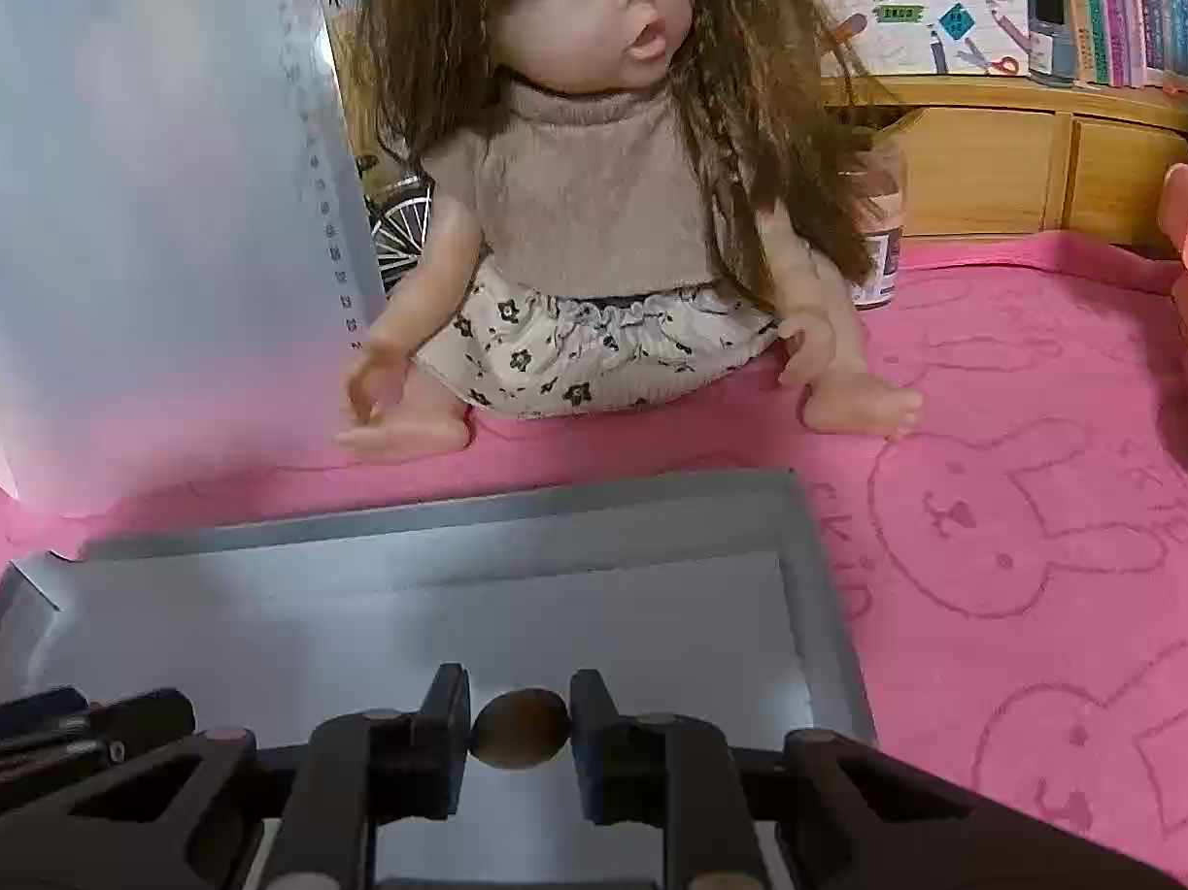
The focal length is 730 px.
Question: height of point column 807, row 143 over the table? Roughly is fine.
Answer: 3 inches

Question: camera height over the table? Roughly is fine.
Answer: 7 inches

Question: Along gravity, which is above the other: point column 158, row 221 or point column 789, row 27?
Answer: point column 789, row 27

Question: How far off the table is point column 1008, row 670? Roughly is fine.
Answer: 0 inches

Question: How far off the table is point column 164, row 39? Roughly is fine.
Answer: 7 inches

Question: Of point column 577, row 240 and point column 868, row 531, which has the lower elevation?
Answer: point column 868, row 531

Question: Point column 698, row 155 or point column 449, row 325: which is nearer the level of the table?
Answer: point column 449, row 325

